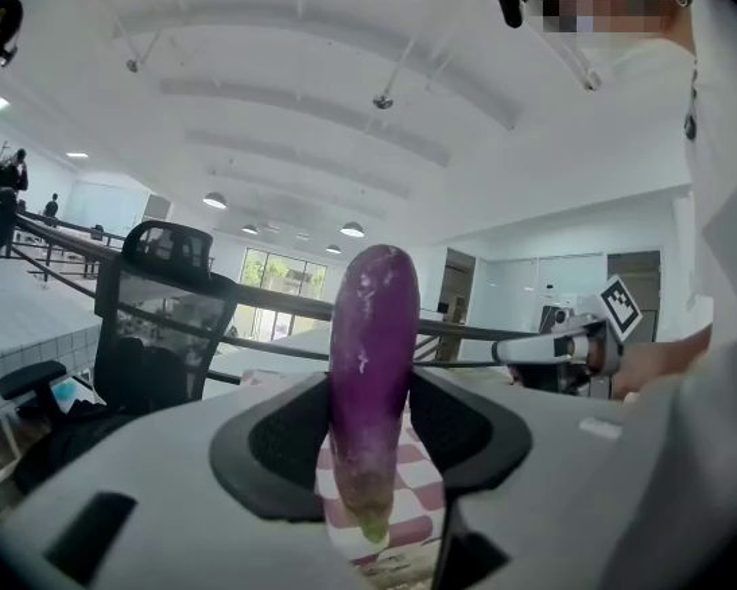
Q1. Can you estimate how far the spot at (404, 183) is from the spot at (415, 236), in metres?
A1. 1.20 metres

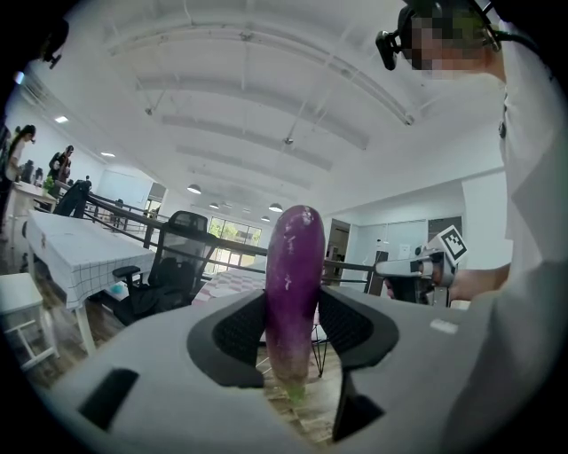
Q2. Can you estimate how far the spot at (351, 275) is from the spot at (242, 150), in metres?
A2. 5.56 metres

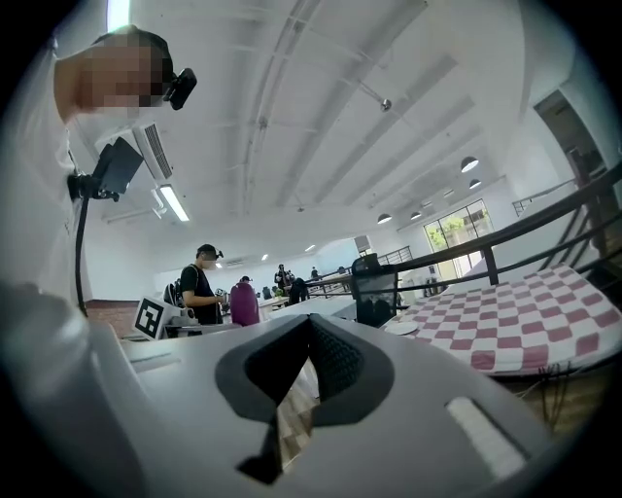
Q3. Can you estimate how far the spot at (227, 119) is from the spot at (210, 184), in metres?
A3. 1.57 metres

